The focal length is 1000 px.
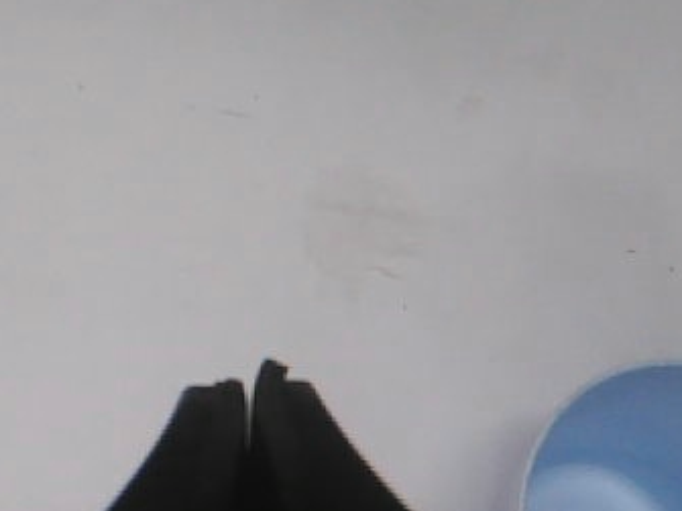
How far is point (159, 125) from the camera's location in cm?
32.6

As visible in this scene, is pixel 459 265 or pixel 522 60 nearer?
pixel 459 265

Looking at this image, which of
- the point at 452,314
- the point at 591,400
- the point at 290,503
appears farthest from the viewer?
the point at 452,314

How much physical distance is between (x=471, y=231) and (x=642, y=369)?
0.096 metres

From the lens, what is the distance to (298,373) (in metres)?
0.302

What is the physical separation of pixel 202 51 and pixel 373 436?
0.463 feet

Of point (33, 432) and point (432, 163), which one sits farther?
point (432, 163)

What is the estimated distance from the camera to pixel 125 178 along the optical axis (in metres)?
0.318

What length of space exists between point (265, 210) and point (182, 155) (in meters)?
0.034

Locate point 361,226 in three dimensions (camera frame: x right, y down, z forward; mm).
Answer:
(6, -9, 321)

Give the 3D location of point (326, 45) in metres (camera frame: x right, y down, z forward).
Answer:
(-0.005, -0.072, 0.343)

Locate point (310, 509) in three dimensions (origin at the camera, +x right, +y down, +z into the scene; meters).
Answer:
(-0.003, 0.022, 0.086)

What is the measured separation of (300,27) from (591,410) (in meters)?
0.163

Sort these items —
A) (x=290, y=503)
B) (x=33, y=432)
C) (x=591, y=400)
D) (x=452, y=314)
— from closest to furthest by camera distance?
(x=290, y=503)
(x=591, y=400)
(x=33, y=432)
(x=452, y=314)

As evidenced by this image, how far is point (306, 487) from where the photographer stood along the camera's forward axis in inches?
3.57

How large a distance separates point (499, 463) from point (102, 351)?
0.121 meters

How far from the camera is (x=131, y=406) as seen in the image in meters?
0.293

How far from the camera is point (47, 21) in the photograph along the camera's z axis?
13.25 inches

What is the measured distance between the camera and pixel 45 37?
33.4cm

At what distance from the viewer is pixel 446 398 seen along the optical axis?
30.4 cm

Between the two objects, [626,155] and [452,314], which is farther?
[626,155]

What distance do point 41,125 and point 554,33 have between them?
0.179m

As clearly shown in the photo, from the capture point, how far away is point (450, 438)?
30.0cm
